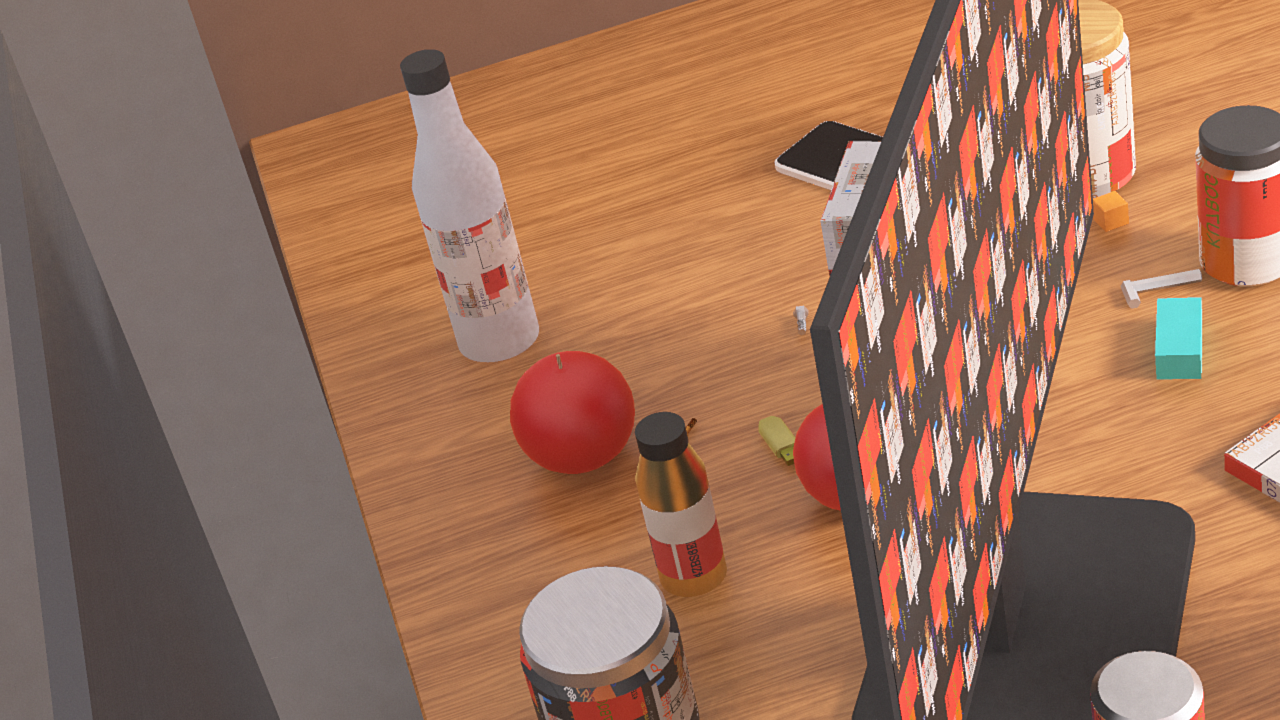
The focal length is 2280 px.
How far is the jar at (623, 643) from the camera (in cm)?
125.4
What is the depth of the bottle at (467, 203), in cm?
156.4
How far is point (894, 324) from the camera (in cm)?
95.2
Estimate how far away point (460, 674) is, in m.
1.375
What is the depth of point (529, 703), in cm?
134.5
